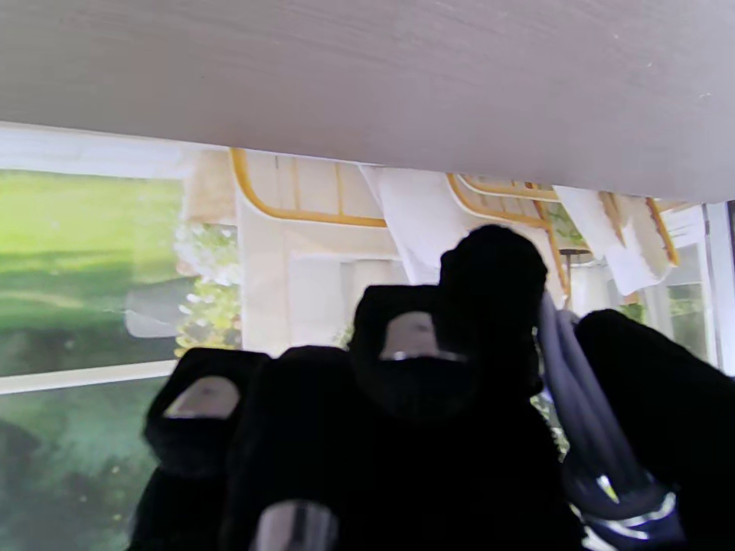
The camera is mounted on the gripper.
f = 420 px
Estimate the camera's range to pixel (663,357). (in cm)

7.0 cm.

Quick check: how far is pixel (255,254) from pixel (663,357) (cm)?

38.3 cm.

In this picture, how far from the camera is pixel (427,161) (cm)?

46.9 cm.

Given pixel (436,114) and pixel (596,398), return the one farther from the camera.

Pixel (436,114).

